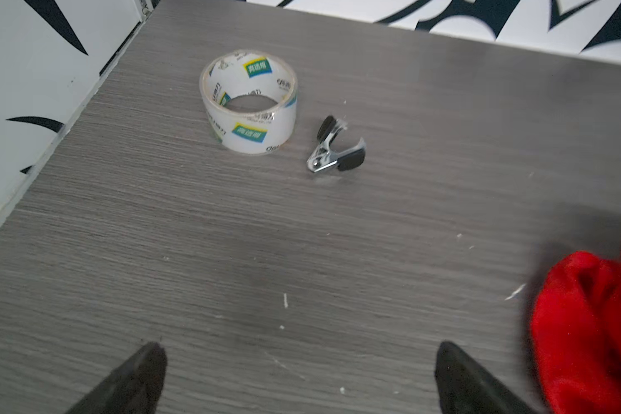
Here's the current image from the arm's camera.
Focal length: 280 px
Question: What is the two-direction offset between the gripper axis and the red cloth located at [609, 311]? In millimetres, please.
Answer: 234 millimeters to the right and 74 millimeters down

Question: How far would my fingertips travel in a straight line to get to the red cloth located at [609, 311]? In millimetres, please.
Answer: 260 millimeters

